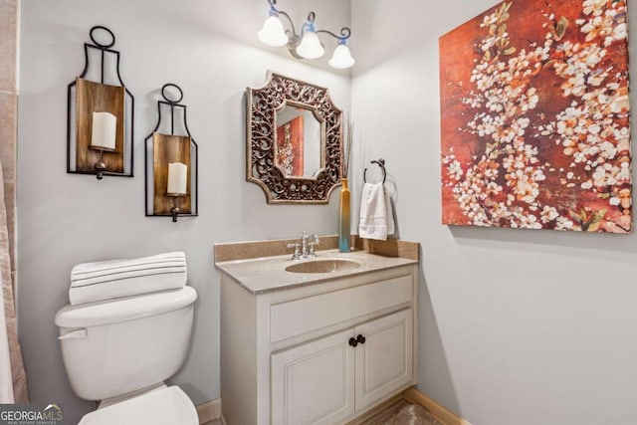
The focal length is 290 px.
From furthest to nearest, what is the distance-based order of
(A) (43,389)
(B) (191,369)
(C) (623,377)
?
(B) (191,369), (A) (43,389), (C) (623,377)

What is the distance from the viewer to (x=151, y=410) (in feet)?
3.20

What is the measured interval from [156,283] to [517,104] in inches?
64.8

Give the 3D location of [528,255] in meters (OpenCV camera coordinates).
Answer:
(0.84, 0.17, 1.15)

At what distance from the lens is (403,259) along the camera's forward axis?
1604 millimetres

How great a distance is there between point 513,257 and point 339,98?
1384mm

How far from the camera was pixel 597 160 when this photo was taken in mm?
944

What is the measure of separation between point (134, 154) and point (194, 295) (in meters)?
0.68

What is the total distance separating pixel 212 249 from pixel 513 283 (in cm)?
139

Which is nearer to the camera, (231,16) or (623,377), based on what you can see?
(623,377)

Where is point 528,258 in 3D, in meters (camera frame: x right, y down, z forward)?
(0.84, 0.18, 1.15)

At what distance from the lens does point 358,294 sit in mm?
1314

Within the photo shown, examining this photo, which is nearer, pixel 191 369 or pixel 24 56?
pixel 24 56

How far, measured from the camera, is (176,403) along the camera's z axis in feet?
3.31

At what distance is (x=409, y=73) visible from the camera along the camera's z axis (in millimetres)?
1596

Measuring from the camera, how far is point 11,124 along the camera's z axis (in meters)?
1.04

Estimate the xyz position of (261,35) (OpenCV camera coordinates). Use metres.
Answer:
(-0.30, -0.93, 1.50)

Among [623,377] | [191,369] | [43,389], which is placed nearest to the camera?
[623,377]

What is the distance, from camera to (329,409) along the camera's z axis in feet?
4.03

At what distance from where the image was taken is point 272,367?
1079mm

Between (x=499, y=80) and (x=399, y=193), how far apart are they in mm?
704

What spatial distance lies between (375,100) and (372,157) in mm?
358

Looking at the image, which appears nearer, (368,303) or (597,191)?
(597,191)
